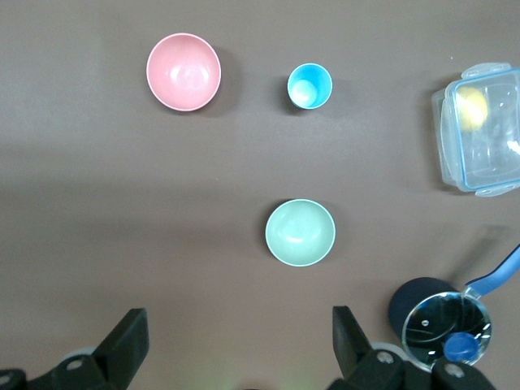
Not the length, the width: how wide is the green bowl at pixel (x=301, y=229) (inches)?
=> 5 in
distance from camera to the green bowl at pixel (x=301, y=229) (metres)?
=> 0.65 m
